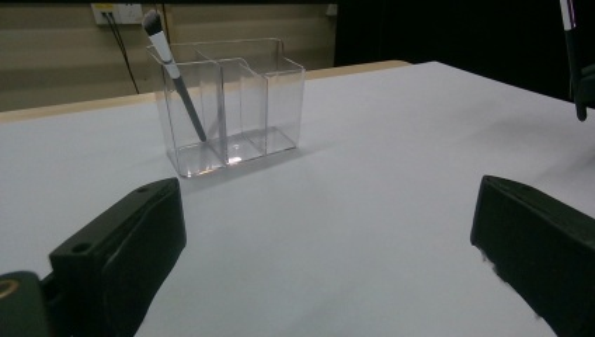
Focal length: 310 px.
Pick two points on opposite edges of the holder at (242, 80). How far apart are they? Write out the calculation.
Actual size ≈ 11.4 cm
Edges: (222, 41), (242, 161)
Size in pixels = √((242 - 222)² + (161 - 41)²) = 122 px
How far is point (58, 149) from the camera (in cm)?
29.8
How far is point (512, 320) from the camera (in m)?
0.181
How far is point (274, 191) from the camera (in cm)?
26.7
